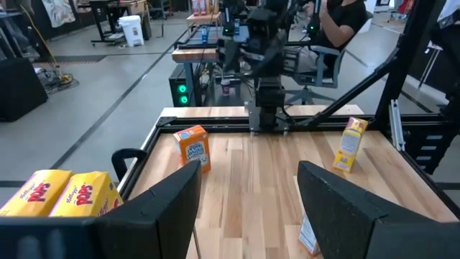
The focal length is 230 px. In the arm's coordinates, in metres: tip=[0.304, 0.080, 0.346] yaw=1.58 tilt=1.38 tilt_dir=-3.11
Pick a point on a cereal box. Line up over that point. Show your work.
Cereal box: pixel (32, 201)
Where the gripper would land: below the picture
Error right in the picture ~ -0.202 m
Error up in the picture ~ 0.065 m
Picture right, in the arm's axes = (cos(yaw), sin(yaw)) = (cos(1.58), sin(1.58)) = (-0.009, 1.000)
Picture up, in the arm's axes = (-sin(yaw), cos(yaw)) = (-1.000, -0.009)
Move = error right * picture right + error up * picture up = -0.202 * (-0.009, 1.000) + 0.065 * (-1.000, -0.009) = (-0.063, -0.203) m
Goal = tip + move = (0.304, 0.080) + (-0.063, -0.203) = (0.241, -0.123) m
Length of the move = sqrt((-0.063)**2 + (-0.203)**2) = 0.213 m
Already lined up (within 0.02 m)? 0.213 >= 0.02, so no
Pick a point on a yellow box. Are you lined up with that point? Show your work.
Yellow box: pixel (90, 197)
Where the gripper would land: below the picture
Error right in the picture ~ -0.150 m
Error up in the picture ~ 0.068 m
Picture right, in the arm's axes = (cos(yaw), sin(yaw)) = (cos(1.58), sin(1.58)) = (-0.009, 1.000)
Picture up, in the arm's axes = (-sin(yaw), cos(yaw)) = (-1.000, -0.009)
Move = error right * picture right + error up * picture up = -0.150 * (-0.009, 1.000) + 0.068 * (-1.000, -0.009) = (-0.067, -0.151) m
Goal = tip + move = (0.304, 0.080) + (-0.067, -0.151) = (0.237, -0.071) m
Length of the move = sqrt((-0.067)**2 + (-0.151)**2) = 0.165 m
Lined up (within 0.02 m)? 0.165 >= 0.02, so no
